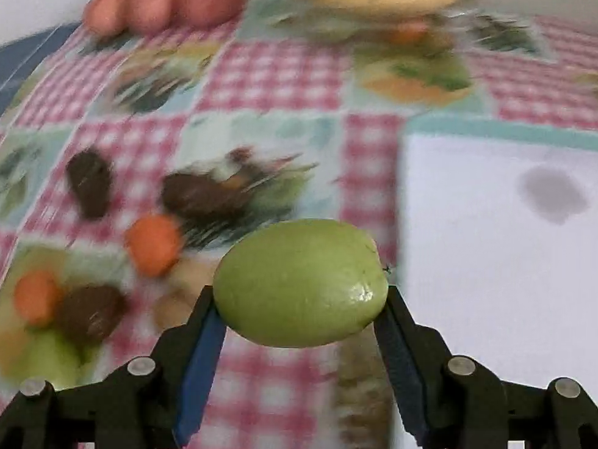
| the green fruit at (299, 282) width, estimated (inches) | 2 |
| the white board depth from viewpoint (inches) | 7 |
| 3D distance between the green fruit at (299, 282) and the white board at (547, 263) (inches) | 7 |
